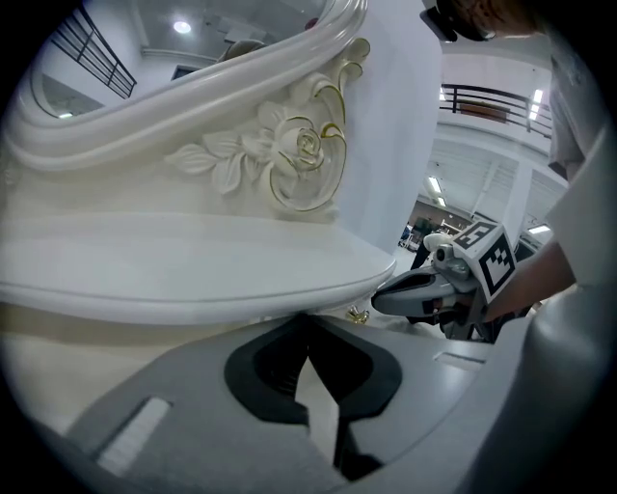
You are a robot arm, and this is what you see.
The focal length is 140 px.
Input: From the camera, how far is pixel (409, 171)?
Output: Roughly 37.7 cm.
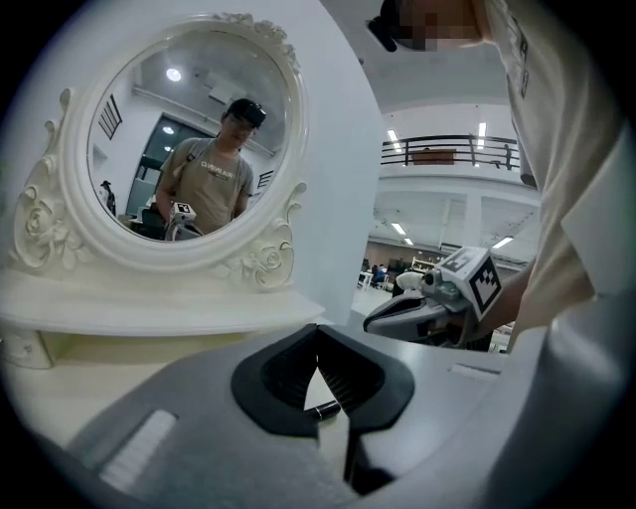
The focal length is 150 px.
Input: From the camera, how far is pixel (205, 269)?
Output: Roughly 26.9 cm.
